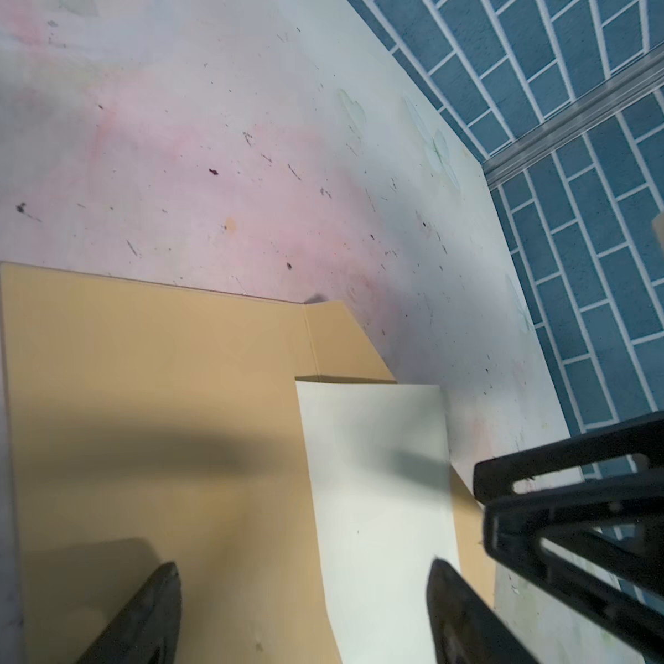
For the TCP to aim directly at the long tan kraft-paper envelope, the required in-plane correction is 4 cm to the left and 2 cm up.
Moving straight along its axis, the tool tip reaches the level of the long tan kraft-paper envelope after 3 cm.
